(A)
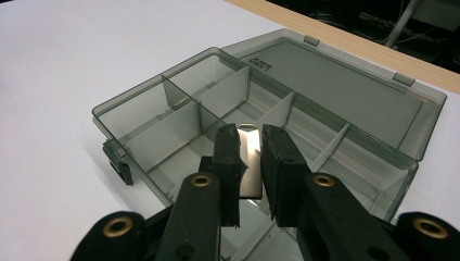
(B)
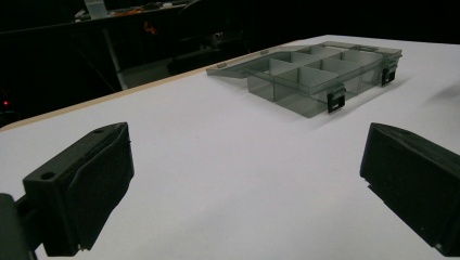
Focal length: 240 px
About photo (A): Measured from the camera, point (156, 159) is 7 in away.
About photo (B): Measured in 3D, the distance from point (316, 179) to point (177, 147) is 6 in.
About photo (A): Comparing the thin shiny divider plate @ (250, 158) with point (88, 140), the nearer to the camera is the thin shiny divider plate @ (250, 158).
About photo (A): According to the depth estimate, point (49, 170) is 7 in from the camera.
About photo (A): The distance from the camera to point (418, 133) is 8 in.
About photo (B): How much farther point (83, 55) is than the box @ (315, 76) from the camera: 42 in.
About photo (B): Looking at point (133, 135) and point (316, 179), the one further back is point (133, 135).
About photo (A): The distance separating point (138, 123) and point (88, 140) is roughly 2 in.
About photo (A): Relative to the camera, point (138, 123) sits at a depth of 8 in.
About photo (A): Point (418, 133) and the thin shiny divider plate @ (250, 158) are 8 in apart.
